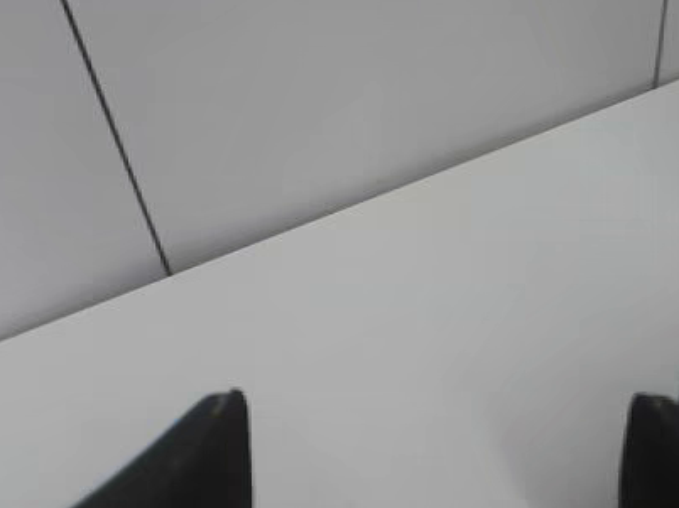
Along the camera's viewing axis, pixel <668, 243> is 470mm out.
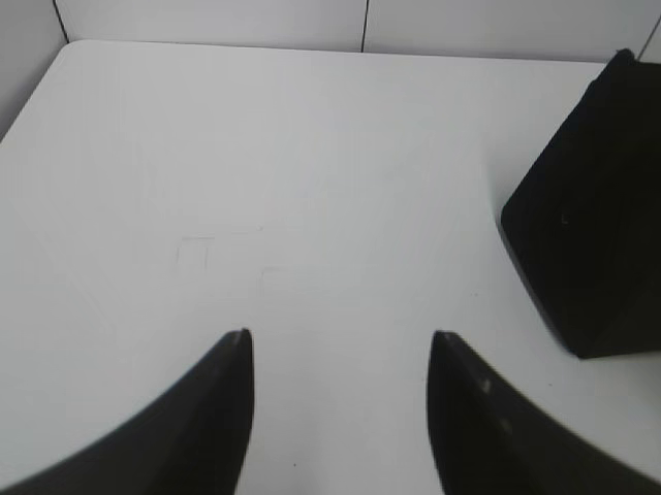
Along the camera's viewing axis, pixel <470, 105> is 591mm out.
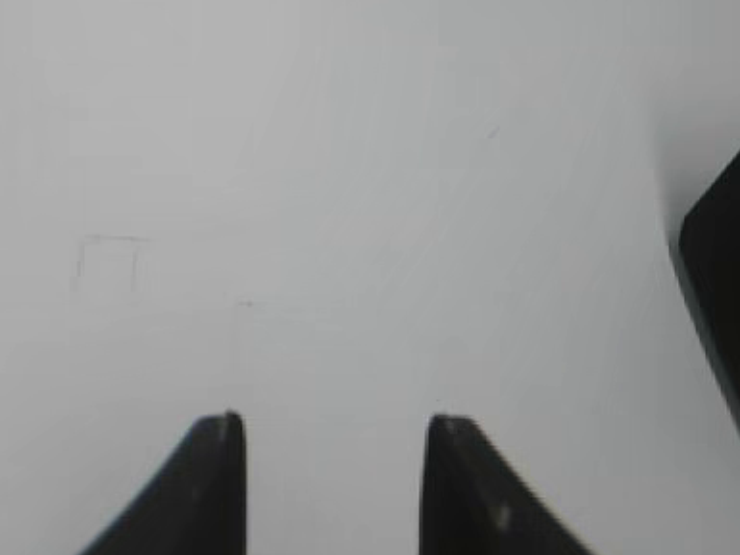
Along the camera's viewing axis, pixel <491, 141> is 506mm out.
